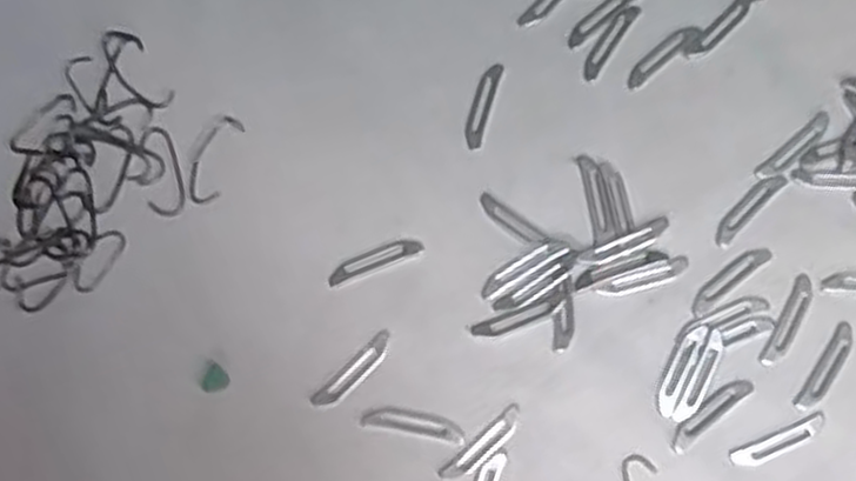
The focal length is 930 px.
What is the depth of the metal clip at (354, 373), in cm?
31.3
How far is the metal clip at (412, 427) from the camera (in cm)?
31.0
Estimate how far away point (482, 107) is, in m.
0.33
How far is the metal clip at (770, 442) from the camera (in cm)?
30.9
